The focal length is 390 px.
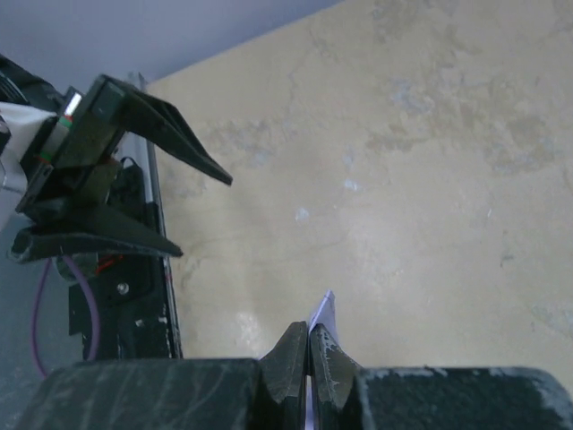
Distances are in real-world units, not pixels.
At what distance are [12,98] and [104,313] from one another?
1.043 ft

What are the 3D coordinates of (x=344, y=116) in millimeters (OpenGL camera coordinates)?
(79, 132, -523)

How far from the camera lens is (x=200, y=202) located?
53.1 centimetres

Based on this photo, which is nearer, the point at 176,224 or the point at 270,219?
the point at 270,219

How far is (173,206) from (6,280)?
25.4cm

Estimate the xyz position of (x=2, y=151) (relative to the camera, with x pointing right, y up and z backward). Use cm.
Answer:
(-12.5, 2.8, -17.9)

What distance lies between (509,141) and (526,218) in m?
0.10

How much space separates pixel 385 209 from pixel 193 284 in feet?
0.81

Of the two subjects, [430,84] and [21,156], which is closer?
[21,156]

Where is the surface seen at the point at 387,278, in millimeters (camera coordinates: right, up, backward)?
(110, -69, -414)

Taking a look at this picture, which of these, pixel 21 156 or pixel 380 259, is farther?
pixel 380 259

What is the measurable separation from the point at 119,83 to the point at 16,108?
0.05 m

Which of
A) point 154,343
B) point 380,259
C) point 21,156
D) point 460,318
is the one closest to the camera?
point 21,156

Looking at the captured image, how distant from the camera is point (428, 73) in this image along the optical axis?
513 mm

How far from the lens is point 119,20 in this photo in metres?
0.59

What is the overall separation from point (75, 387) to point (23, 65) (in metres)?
0.73

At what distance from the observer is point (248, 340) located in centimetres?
43.2

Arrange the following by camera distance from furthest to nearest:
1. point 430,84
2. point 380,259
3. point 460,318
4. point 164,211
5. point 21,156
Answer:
point 164,211
point 430,84
point 380,259
point 460,318
point 21,156

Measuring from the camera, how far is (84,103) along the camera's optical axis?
0.724 ft

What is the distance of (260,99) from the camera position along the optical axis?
579 mm

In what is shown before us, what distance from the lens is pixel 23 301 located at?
536 millimetres

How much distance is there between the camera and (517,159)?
16.79 inches

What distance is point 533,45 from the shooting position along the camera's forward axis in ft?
1.59
